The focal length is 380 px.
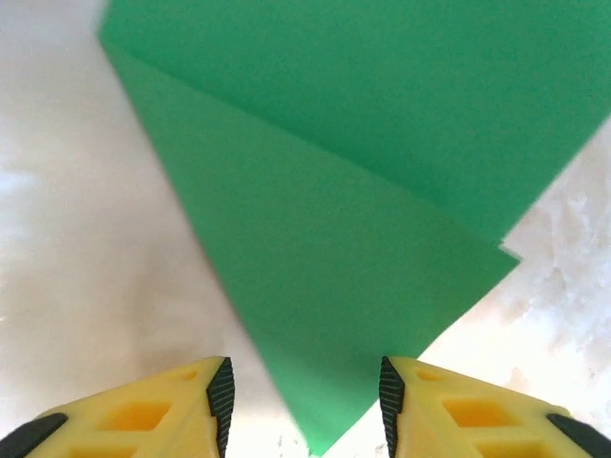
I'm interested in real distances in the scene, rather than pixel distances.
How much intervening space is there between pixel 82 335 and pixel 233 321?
0.116 ft

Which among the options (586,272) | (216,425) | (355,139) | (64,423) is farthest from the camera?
(586,272)

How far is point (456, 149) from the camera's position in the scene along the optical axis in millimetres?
119

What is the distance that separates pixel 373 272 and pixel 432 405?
0.052m

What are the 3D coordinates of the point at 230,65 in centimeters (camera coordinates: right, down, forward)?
(-1.7, -3.7, 8.3)

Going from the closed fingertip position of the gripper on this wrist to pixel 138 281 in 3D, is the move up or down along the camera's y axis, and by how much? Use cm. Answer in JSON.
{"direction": "up", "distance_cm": 2.4}

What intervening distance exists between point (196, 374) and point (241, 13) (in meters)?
0.079

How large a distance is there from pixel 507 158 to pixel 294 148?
0.273ft

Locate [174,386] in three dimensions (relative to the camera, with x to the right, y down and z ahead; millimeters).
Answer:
(-26, 30, 74)

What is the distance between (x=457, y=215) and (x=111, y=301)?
108 mm

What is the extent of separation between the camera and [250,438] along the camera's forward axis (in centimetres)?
11.5

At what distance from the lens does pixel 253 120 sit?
88 mm

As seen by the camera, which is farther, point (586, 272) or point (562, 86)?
point (586, 272)

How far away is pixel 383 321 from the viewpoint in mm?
122

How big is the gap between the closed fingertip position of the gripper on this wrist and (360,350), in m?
0.033

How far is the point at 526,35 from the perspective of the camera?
0.390 ft

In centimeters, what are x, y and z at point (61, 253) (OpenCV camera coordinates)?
(-5.1, 0.4, 7.8)

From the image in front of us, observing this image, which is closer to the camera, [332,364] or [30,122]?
[30,122]

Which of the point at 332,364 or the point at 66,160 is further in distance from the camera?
the point at 332,364

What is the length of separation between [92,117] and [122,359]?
56 mm

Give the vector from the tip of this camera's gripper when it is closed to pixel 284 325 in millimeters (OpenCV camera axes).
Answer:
(-7, -9, 14)

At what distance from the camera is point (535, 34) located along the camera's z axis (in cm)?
12.0

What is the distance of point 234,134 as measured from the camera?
86 mm

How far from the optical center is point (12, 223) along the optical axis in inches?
2.88

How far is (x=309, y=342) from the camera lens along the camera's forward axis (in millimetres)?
113

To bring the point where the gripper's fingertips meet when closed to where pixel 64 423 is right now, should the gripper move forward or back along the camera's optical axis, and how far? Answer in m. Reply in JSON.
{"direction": "back", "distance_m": 0.032}

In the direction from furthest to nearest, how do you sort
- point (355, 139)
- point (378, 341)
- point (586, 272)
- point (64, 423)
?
point (586, 272) > point (378, 341) > point (355, 139) > point (64, 423)
